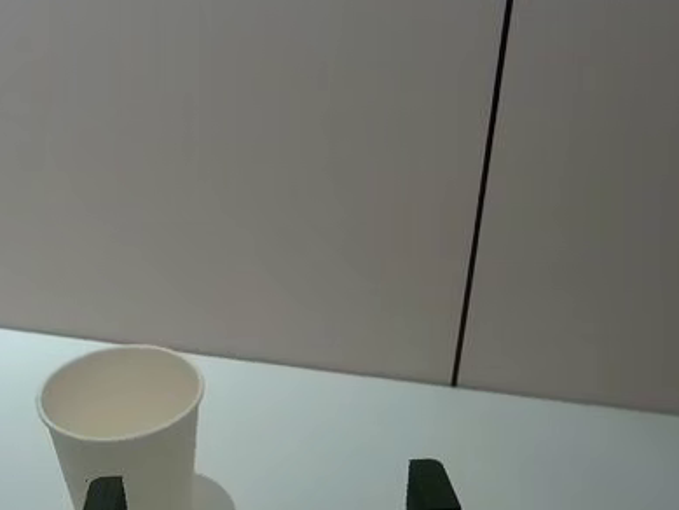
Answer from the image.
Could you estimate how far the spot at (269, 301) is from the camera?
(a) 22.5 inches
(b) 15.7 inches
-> a
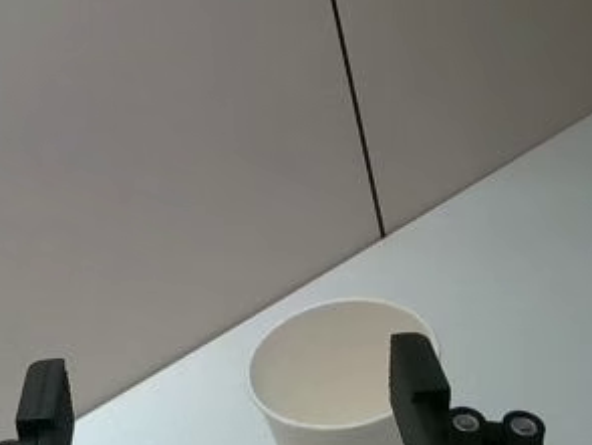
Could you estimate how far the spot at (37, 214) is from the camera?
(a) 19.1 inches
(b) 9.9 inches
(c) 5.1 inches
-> a
